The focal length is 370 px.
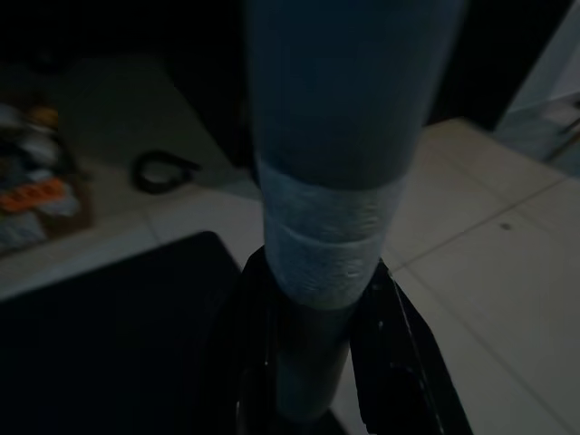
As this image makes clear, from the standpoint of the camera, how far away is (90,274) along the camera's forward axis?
2.835 feet

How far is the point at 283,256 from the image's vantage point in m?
0.065

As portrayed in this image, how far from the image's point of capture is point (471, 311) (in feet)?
3.071

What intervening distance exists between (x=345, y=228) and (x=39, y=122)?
44.42 inches

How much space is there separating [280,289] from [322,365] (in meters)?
0.027

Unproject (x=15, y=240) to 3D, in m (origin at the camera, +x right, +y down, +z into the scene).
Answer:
(-0.651, 0.058, 0.858)

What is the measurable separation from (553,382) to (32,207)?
127.1 cm

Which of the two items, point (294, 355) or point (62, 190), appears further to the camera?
point (62, 190)

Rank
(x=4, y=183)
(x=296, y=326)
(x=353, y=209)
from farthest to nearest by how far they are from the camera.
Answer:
(x=4, y=183) > (x=296, y=326) > (x=353, y=209)

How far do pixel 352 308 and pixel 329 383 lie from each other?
3.5cm

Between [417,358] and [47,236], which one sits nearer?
[417,358]

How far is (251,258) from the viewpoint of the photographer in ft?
0.268

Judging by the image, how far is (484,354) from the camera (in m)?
0.869

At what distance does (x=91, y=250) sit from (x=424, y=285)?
0.852 meters

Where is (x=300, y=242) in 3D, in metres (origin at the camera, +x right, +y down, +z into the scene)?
(0.001, 0.004, 0.061)

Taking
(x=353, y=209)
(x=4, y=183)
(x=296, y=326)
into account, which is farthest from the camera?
(x=4, y=183)

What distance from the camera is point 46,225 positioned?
0.876 metres

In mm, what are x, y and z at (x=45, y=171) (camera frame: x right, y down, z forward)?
(-610, -109, 902)

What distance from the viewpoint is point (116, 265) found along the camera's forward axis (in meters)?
0.884

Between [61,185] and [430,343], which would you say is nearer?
[430,343]

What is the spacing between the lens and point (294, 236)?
60 mm

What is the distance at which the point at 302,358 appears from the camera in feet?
0.273

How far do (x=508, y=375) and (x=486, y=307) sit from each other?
168 millimetres
